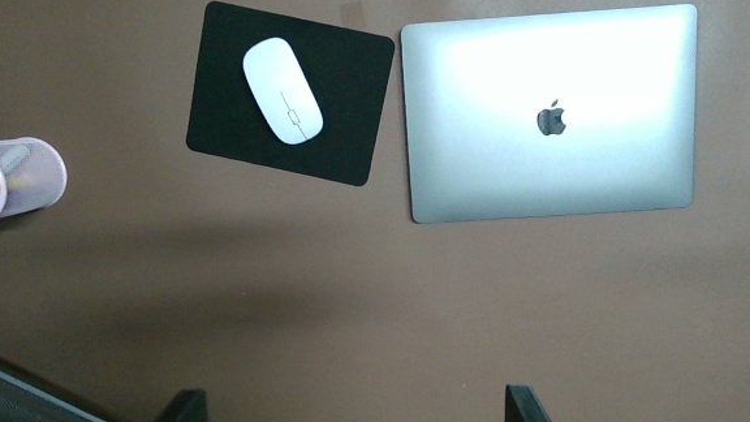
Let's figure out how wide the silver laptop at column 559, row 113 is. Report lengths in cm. Something like 21 cm.
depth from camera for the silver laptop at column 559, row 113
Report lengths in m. 0.53 m from the camera.
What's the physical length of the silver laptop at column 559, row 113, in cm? Roughly 30 cm at its longest.
